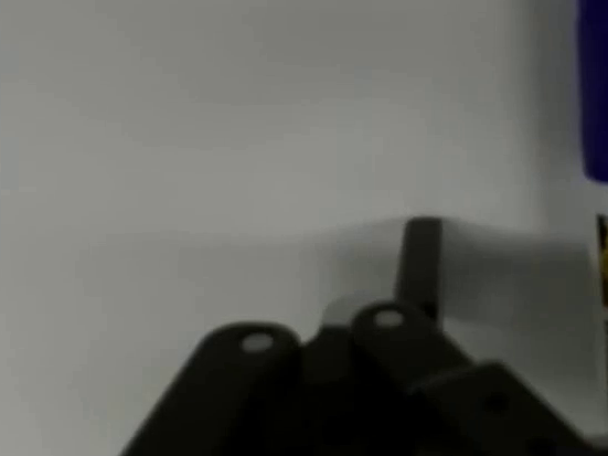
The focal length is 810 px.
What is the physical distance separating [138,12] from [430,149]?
0.059 metres

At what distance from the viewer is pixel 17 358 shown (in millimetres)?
191

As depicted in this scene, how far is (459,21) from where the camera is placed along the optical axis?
142 mm

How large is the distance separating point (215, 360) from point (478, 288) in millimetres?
67

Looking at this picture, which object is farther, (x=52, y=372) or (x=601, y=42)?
(x=52, y=372)

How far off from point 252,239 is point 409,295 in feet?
0.153

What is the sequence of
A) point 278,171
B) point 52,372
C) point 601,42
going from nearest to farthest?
1. point 601,42
2. point 278,171
3. point 52,372

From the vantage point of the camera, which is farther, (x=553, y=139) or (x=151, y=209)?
(x=151, y=209)

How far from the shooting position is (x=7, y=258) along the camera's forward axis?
0.593 feet

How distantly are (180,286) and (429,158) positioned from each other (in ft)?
0.193

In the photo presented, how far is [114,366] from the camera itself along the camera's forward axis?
188 millimetres

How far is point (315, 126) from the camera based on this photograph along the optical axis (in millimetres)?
156

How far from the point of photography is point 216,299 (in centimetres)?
17.6

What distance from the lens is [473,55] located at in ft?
0.472

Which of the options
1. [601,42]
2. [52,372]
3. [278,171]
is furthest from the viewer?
[52,372]

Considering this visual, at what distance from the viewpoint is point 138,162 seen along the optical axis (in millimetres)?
166

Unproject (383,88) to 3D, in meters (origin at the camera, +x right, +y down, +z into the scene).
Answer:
(0.015, -0.026, 0.150)

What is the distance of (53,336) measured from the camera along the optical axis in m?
0.187

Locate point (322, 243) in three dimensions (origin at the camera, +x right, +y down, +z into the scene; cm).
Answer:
(0.4, 0.3, 16.6)

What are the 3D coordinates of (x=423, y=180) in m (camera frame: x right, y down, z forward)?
(0.023, -0.009, 0.156)

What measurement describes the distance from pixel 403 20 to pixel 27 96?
0.073 m

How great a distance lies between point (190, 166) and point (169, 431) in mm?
71
